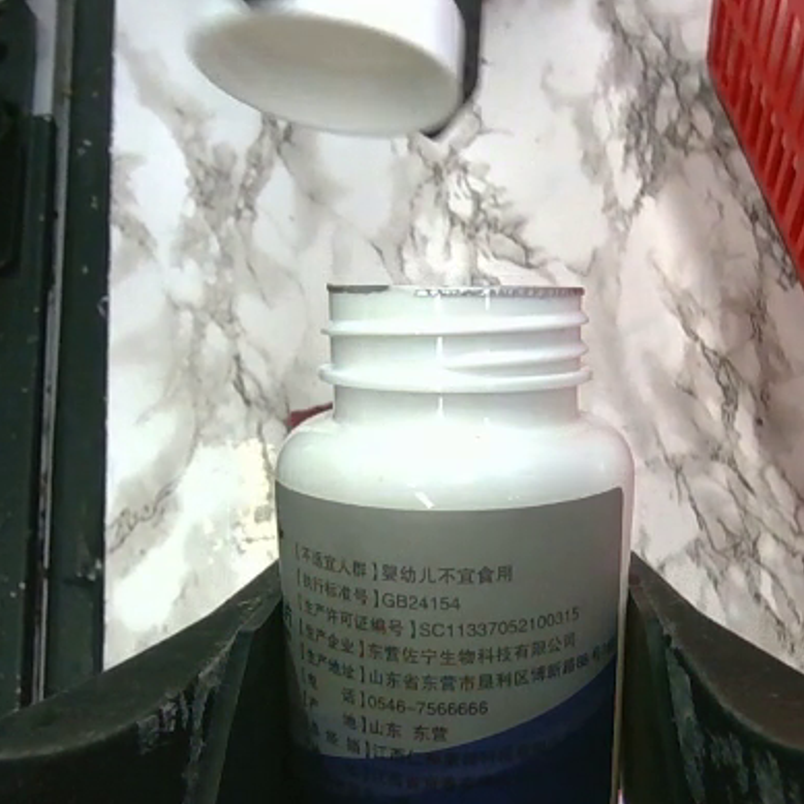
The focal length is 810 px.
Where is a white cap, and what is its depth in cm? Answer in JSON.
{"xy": [350, 50], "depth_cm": 11.0}
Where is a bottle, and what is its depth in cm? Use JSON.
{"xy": [455, 505], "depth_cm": 9.2}
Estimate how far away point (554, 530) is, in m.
0.096
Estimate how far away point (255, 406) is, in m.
0.402
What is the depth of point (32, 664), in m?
0.365
